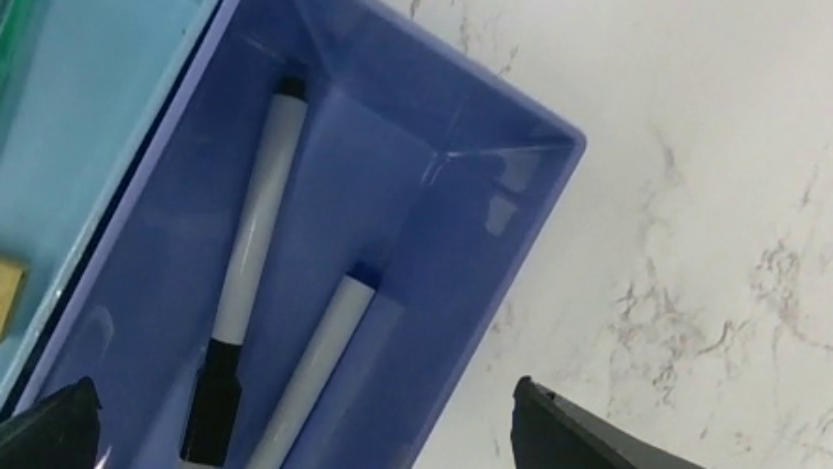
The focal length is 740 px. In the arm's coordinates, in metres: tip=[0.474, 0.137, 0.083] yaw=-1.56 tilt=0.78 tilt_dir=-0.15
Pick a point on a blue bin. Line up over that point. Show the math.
Blue bin: pixel (430, 175)
Spot straight below the gripper: (271, 352)
Gap right in the image ~ 0.046 m
Gap up in the image ~ 0.050 m
Image right, in the arm's axes = (cos(yaw), sin(yaw)) = (cos(-1.56), sin(-1.56)) = (0.011, -1.000)
Image up, in the arm's axes = (-sin(yaw), cos(yaw)) = (1.000, 0.011)
Move = gap right * image right + gap up * image up = 0.046 * (0.011, -1.000) + 0.050 * (1.000, 0.011) = (0.051, -0.045) m
Target = tip + move = (0.474, 0.137) + (0.051, -0.045) = (0.525, 0.092) m
Distance to move = sqrt(0.051**2 + (-0.045)**2) = 0.068 m
Lined up to begin with (within 0.02 m)? 0.068 >= 0.02, so no
